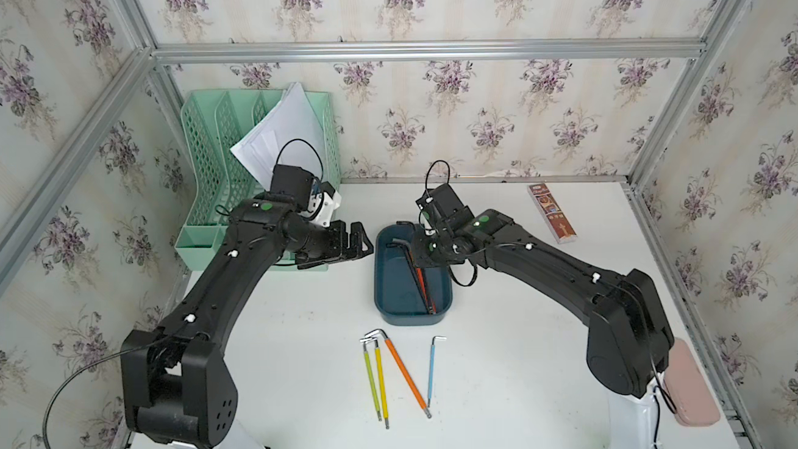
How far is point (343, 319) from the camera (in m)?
0.962
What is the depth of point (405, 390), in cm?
87.1
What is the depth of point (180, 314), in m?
0.469
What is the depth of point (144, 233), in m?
0.971
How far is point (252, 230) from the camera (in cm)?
57.0
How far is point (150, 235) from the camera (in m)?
0.991
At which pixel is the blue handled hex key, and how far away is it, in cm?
(432, 348), 92.2 cm
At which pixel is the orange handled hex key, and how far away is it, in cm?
(391, 346), 92.1 cm
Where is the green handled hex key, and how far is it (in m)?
(363, 343), 0.926 m
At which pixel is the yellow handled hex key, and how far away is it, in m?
(380, 372), 0.887 m
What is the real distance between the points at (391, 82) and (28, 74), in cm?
66.7
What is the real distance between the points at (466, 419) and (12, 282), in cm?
74.4
